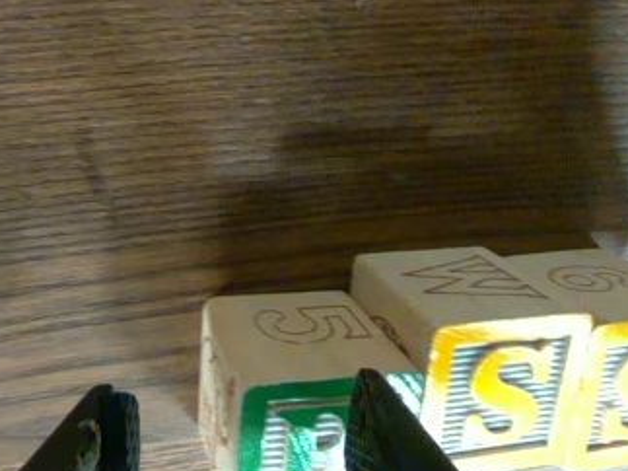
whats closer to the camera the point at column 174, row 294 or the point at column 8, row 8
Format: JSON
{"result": "point at column 8, row 8"}
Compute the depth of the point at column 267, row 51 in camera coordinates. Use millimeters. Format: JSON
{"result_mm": 110}
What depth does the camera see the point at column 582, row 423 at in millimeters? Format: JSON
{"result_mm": 122}
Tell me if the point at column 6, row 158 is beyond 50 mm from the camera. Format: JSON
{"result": true}
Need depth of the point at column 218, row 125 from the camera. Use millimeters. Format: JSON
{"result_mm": 111}
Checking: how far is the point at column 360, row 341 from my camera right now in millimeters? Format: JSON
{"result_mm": 111}
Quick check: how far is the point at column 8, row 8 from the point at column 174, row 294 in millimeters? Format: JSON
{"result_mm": 58}
